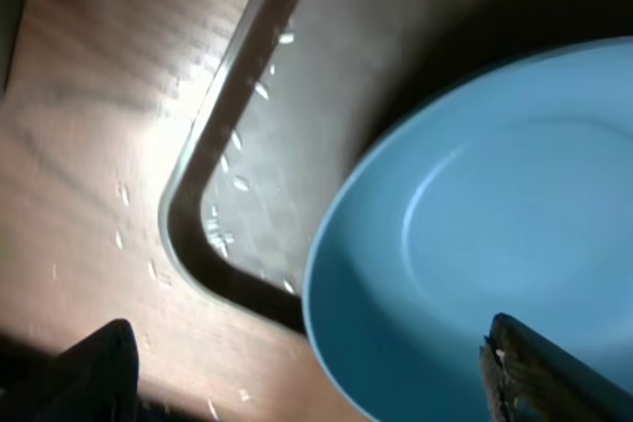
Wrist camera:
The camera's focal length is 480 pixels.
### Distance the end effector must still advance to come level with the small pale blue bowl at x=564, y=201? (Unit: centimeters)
11.4cm.

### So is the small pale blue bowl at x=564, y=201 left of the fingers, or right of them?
Right.

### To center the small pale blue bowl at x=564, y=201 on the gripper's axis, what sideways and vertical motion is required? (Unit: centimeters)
Right: 11.3cm and down: 2.2cm.

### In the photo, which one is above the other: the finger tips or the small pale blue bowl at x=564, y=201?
The small pale blue bowl at x=564, y=201.

